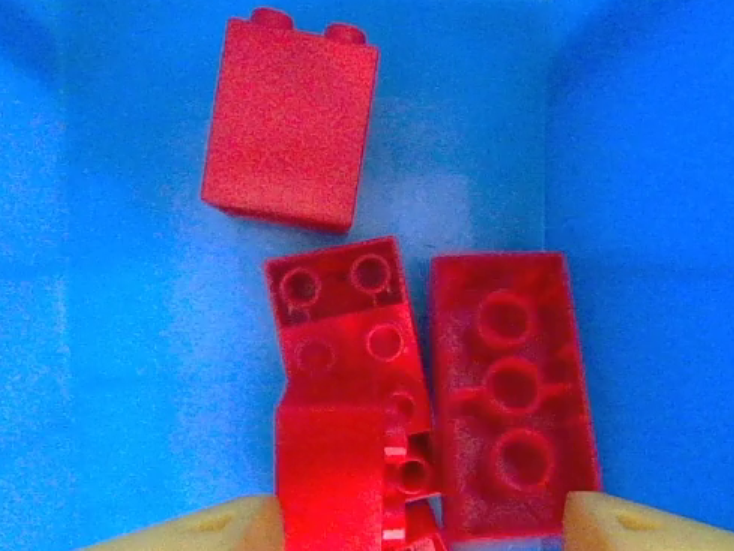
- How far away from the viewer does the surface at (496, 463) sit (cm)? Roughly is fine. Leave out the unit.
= 12
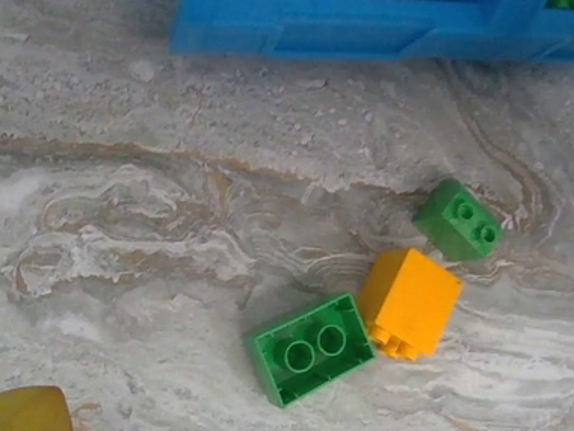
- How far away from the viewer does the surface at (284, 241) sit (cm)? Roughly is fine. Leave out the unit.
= 28
